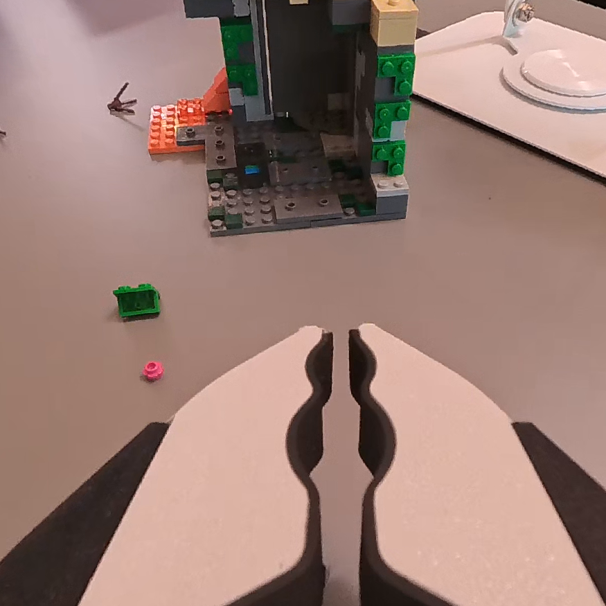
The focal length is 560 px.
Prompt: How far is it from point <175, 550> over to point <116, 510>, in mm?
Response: ~12 mm

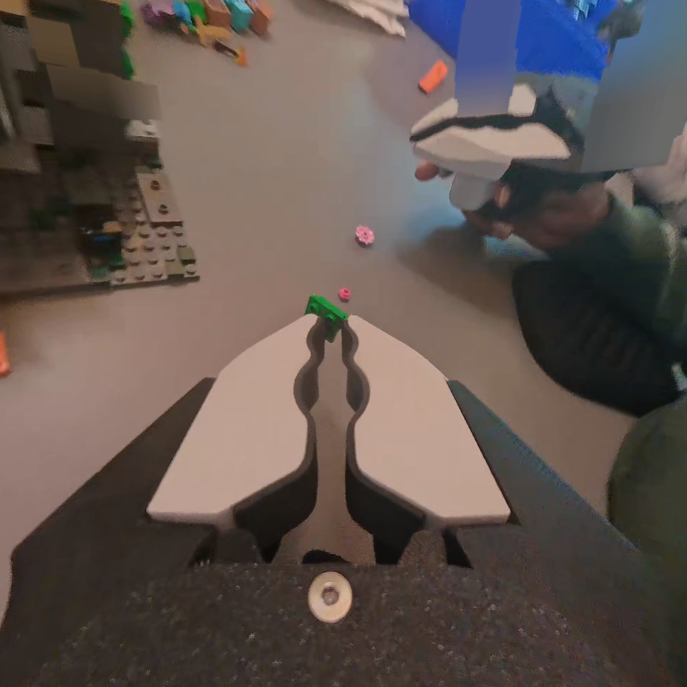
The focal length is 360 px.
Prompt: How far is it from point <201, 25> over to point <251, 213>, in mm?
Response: ~166 mm

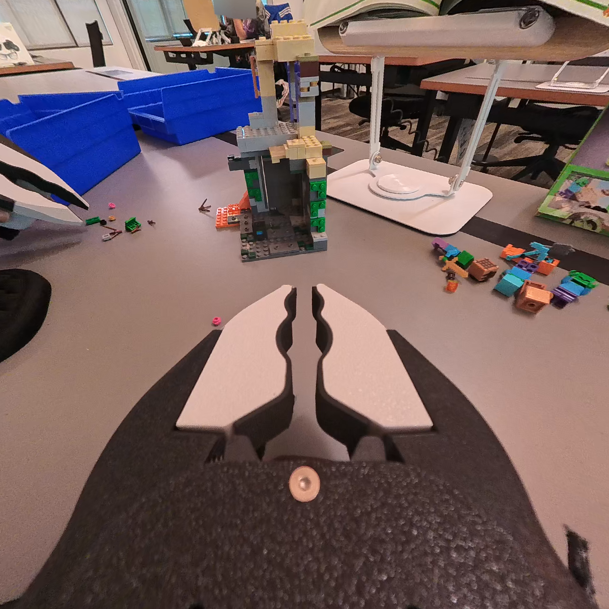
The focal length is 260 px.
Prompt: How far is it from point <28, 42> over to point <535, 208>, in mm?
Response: ~8777 mm

